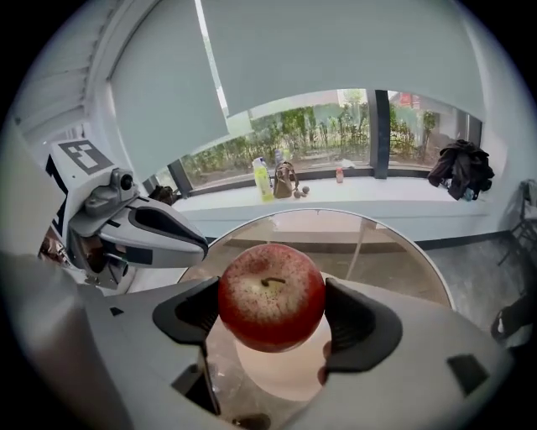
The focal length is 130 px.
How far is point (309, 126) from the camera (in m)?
0.74
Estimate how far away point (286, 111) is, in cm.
71.2
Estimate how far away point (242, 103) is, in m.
0.60
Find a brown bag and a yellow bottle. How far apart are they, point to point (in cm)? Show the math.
Brown bag: at (285, 180), depth ≈ 63.5 cm
Yellow bottle: at (261, 178), depth ≈ 65.1 cm
Offset in the image plane ≈ 12.7 cm
Depth offset = 65.1 − 63.5 = 1.6 cm
Total distance = √(offset in the image plane² + depth offset²) = √(12.7² + 1.6²) = 12.8 cm
